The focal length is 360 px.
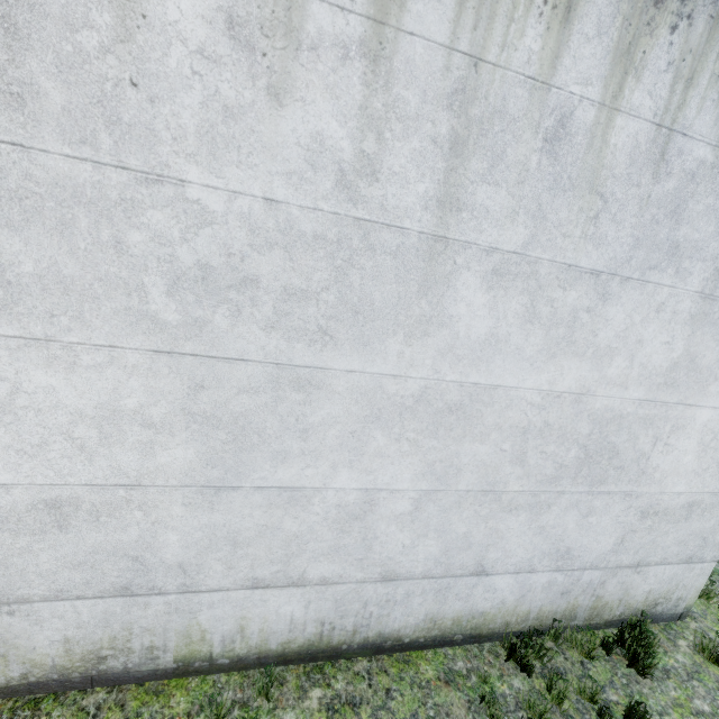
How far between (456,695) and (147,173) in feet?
21.4

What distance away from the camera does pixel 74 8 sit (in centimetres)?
231

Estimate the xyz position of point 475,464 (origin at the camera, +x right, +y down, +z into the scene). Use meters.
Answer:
(1.35, 1.22, 4.19)

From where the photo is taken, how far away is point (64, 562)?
3.44 m

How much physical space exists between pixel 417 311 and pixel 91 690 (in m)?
5.39

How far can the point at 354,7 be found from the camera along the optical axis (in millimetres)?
2625

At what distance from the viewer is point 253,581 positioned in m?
3.99

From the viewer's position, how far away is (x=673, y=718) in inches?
186

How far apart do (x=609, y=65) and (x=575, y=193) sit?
1.04 m

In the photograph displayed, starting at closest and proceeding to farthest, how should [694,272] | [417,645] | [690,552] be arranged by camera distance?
[694,272], [417,645], [690,552]

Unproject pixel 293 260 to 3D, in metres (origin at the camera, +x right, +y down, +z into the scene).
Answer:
(-0.56, -0.85, 3.06)

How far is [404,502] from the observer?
4129 mm

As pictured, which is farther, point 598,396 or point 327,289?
point 598,396

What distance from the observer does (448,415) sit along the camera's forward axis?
153 inches

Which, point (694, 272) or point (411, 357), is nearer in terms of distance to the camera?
point (411, 357)

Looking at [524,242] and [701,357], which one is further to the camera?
[701,357]

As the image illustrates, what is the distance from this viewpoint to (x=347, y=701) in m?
4.26

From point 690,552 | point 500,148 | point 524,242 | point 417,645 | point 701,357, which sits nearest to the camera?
point 500,148

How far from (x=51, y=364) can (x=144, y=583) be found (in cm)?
242

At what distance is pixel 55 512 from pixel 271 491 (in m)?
1.91

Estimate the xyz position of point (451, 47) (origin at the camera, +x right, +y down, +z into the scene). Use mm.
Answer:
(723, -2463, 2840)

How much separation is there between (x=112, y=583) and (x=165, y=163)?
397 cm

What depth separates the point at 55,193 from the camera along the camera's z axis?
2.57m
